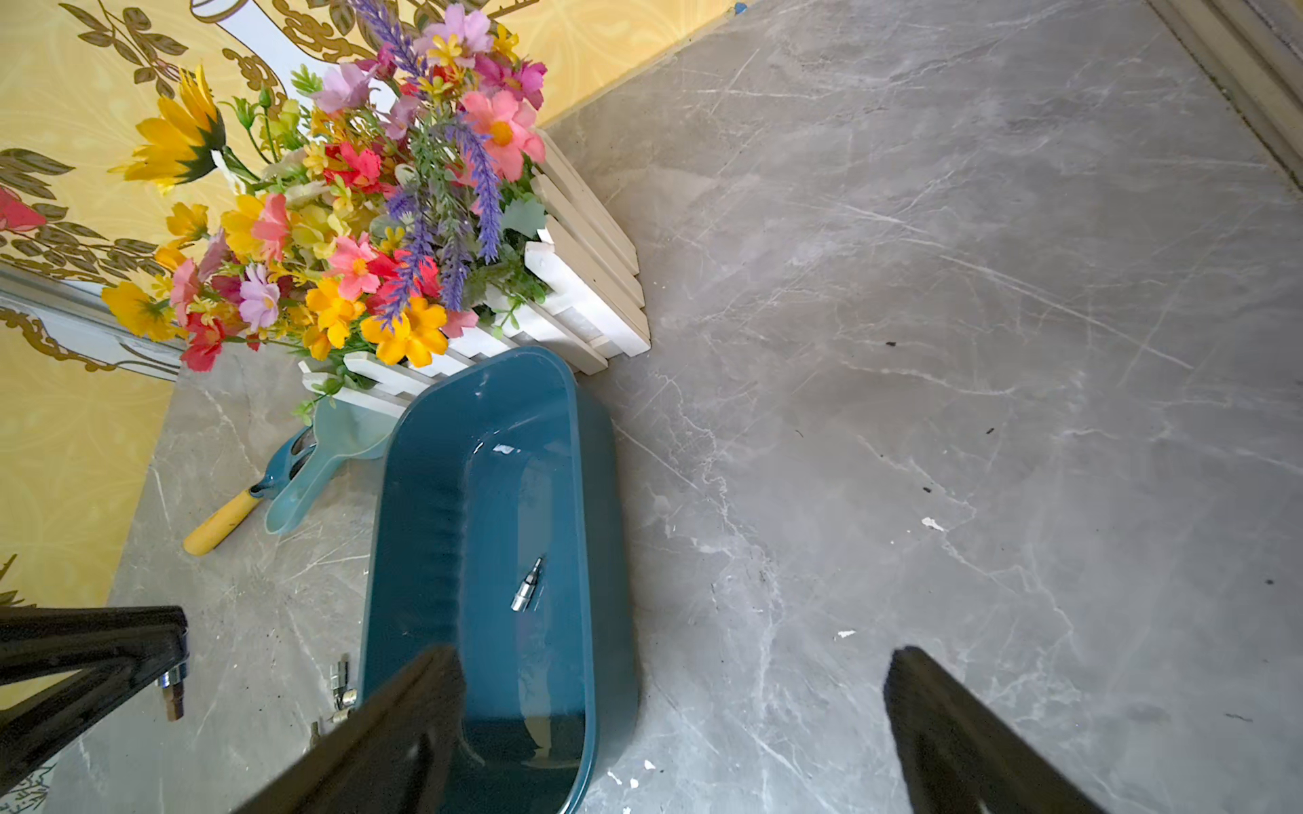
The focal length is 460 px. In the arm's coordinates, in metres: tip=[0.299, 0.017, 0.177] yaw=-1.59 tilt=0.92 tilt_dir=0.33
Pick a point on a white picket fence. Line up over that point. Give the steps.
White picket fence: at (590, 320)
Where the gripper would land: (805, 632)
Error right in the image ≈ -0.109 m
Error up in the image ≈ 0.171 m
Image right, in the arm's axes = (cos(yaw), sin(yaw)) = (cos(-1.59), sin(-1.59)) = (-0.019, -1.000)
Image up, in the arm's axes = (-sin(yaw), cos(yaw)) = (1.000, -0.019)
Move = error right * image right + error up * image up = -0.109 * (-0.019, -1.000) + 0.171 * (1.000, -0.019) = (0.173, 0.106) m
Goal = tip + move = (0.299, 0.017) + (0.173, 0.106) = (0.472, 0.123) m
Distance to move = sqrt(0.173^2 + 0.106^2) = 0.203 m
Already lined up (within 0.02 m)? 0.203 >= 0.02, so no
